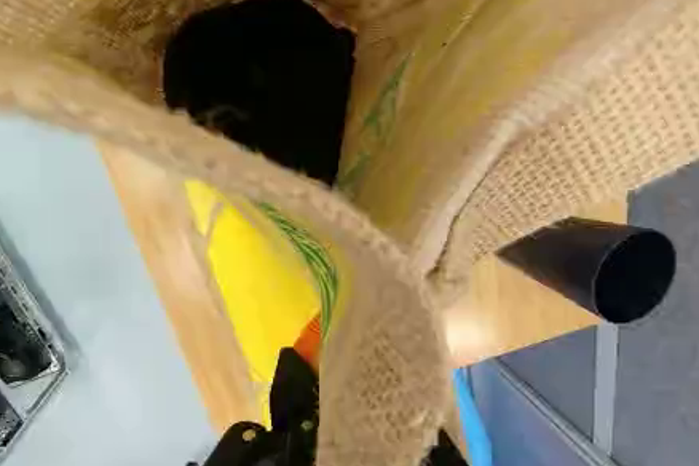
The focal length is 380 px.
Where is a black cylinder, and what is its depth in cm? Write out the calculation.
Location: (568, 246)
Opposite edges: (567, 298), (610, 223)
Apparent span = √((610 - 567)² + (298 - 223)²) = 86 px
True span ≈ 7.6 cm
Depth = focal length · true span / apparent span = 380 · 7.6 / 86 = 33.6 cm
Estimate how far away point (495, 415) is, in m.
1.138
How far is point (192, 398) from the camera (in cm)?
125.5
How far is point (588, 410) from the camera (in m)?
0.766
